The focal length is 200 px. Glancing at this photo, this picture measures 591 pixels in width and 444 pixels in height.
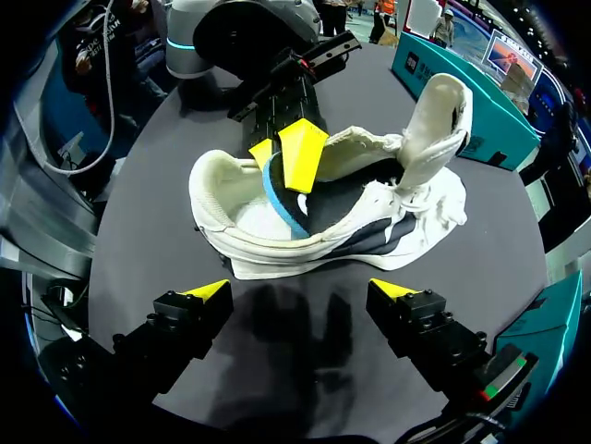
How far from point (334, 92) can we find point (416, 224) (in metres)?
0.31

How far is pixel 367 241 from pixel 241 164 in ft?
0.34

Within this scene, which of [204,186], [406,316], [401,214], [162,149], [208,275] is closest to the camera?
[406,316]

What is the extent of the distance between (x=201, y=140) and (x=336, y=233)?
0.892ft

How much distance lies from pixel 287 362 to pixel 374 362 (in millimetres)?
86

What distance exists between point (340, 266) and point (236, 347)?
0.13 meters

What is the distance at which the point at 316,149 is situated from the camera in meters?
0.11

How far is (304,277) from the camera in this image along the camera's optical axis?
18.5 centimetres

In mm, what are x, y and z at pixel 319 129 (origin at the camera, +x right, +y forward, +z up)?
(11, 106, 48)

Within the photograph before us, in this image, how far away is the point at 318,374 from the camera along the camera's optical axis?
140 millimetres

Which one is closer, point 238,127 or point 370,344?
point 370,344

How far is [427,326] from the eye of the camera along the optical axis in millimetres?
53

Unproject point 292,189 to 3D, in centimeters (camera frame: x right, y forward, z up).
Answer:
(-0.4, 10.7, 1.3)

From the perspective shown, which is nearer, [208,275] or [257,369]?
[257,369]

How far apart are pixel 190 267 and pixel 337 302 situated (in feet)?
0.52

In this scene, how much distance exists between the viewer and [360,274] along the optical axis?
185 mm

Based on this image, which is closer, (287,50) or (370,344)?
(287,50)

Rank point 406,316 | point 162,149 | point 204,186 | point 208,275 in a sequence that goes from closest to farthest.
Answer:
1. point 406,316
2. point 204,186
3. point 208,275
4. point 162,149

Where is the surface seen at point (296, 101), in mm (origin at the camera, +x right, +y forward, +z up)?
(-2, 106, 67)

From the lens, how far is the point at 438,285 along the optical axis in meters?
0.17

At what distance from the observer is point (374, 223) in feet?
0.38

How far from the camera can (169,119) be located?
0.31 metres

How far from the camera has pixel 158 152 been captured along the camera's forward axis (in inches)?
10.40
